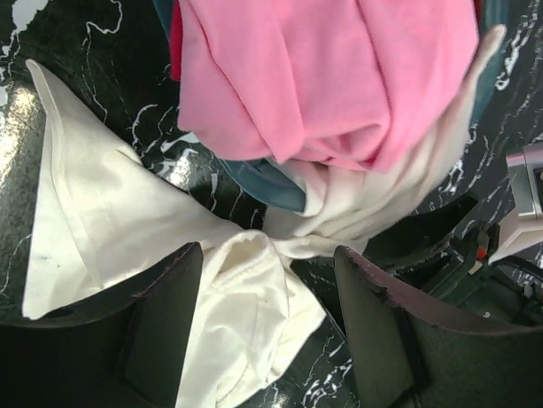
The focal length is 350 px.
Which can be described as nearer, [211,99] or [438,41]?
[211,99]

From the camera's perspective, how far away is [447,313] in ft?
0.252

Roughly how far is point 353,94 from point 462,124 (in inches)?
4.71

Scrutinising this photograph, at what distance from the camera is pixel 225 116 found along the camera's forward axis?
0.166 m

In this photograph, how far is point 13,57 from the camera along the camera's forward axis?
20.5cm

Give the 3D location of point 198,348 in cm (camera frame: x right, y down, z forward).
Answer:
(-5.9, 11.8, 27.9)

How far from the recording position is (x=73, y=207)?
229 millimetres

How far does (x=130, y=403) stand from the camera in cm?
7.8

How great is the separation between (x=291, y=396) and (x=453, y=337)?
395 mm

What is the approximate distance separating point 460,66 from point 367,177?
9.1 centimetres

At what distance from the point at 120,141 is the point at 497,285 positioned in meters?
0.270

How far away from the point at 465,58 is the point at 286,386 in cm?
35.7

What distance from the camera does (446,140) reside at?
0.245m

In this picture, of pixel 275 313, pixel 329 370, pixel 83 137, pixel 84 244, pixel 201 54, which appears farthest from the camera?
pixel 329 370

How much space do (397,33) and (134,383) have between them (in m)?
0.191

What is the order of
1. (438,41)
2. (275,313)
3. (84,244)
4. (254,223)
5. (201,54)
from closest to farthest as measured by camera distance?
(201,54) → (438,41) → (84,244) → (275,313) → (254,223)

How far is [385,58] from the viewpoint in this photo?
176 millimetres

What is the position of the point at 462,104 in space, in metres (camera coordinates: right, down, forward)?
(0.137, -0.071, 0.246)

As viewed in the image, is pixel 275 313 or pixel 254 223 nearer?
pixel 275 313

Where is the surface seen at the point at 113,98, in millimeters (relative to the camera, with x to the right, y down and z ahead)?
(-107, -71, 234)

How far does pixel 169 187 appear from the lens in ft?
0.870

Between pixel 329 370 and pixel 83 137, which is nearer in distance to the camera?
pixel 83 137

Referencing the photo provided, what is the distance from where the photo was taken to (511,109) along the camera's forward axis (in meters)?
0.423
